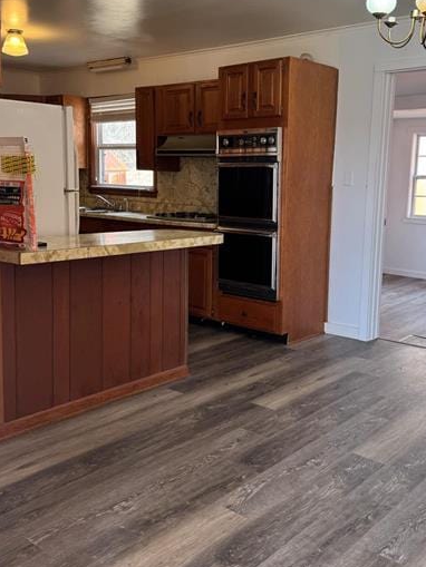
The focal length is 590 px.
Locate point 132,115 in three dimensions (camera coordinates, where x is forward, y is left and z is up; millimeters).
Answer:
(6398, 885, 1847)

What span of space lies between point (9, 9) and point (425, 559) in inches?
171

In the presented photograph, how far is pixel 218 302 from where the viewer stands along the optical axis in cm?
500

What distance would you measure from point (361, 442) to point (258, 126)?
2.50 meters

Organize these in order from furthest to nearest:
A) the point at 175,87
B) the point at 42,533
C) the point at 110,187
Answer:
the point at 110,187 → the point at 175,87 → the point at 42,533

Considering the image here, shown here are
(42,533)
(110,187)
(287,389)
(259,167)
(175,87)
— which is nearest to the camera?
(42,533)

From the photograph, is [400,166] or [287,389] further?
[400,166]

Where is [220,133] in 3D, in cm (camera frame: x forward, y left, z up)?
(470, -6, 121)

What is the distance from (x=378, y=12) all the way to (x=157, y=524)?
2.48 meters

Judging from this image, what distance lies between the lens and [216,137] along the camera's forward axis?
4964mm

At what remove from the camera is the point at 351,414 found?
11.0 ft

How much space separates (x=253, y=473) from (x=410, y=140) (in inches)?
247

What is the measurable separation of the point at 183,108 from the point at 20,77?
9.39 ft

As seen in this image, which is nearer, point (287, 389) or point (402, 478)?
point (402, 478)

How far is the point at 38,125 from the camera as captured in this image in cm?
345

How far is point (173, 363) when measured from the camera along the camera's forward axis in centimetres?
388

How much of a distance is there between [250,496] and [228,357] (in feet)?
6.14

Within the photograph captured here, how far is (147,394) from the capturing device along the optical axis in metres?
3.63

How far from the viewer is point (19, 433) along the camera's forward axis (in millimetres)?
3077

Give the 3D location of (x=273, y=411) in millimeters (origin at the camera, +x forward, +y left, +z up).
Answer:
(3401, -348, -729)

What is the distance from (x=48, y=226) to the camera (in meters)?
3.57

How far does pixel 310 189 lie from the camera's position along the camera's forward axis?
182 inches

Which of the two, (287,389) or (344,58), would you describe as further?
(344,58)
